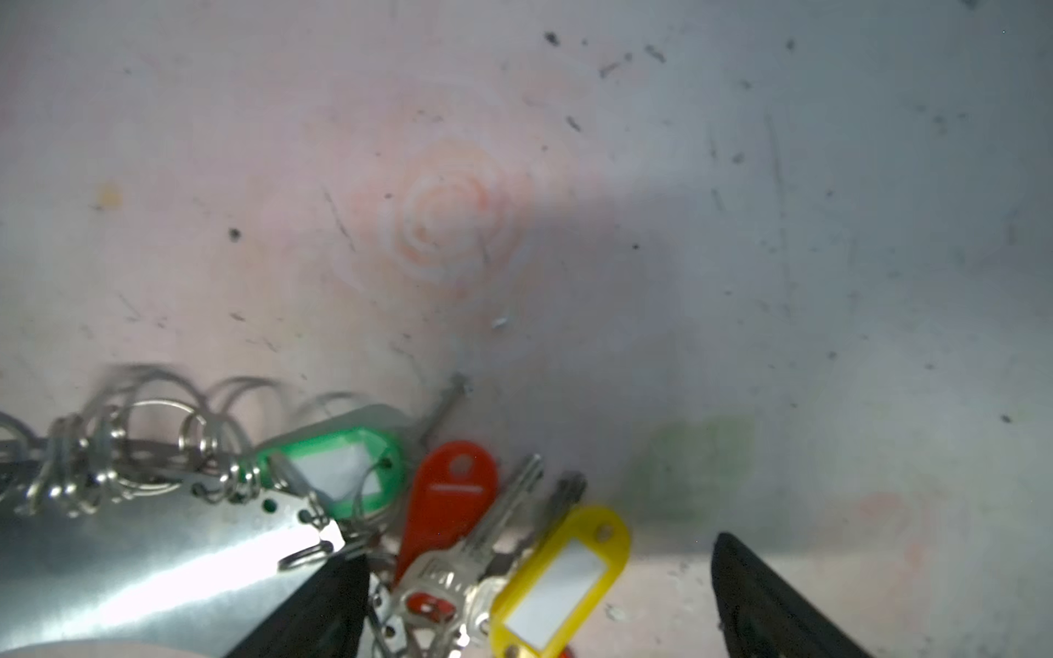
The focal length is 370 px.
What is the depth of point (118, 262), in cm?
9.8
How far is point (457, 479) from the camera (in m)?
0.101
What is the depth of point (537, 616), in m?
0.103
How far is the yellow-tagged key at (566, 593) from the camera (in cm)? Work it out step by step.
Physical size ≈ 2.3 cm
Edge pixels: (523, 561), (591, 612)
Apparent size = √((591 - 523)² + (612 - 561)²) = 85 px
Distance from the camera = focal length × physical size / apparent size = 370 × 2.3 / 85 = 10.0 cm
